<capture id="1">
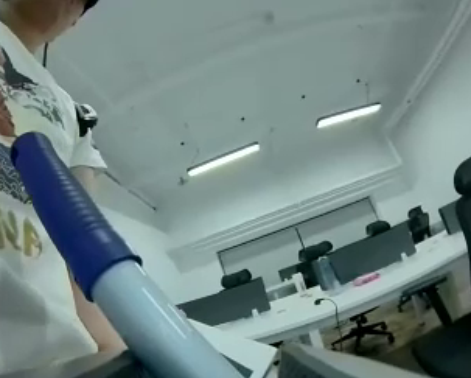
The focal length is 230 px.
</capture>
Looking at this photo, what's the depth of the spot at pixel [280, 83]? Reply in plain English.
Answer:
The spot at pixel [280, 83] sits about 3.85 metres away.
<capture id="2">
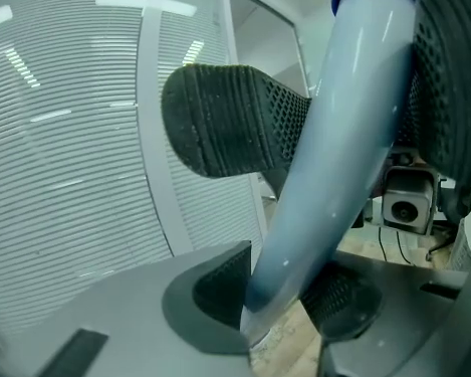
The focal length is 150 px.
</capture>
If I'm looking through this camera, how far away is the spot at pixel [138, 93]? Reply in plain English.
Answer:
About 0.55 metres from the camera.
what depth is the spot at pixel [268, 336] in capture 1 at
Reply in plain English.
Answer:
Depth: 1.10 metres.
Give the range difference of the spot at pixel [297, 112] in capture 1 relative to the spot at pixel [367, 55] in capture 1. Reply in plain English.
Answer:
By about 0.96 metres.
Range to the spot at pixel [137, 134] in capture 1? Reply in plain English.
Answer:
About 3.77 metres from the camera.
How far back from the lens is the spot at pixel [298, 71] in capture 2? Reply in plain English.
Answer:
About 1.30 metres.
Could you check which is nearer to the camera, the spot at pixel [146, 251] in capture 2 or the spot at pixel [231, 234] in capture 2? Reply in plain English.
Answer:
It's the spot at pixel [146, 251] in capture 2.
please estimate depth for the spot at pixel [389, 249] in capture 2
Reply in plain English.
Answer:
Close to 0.98 metres.
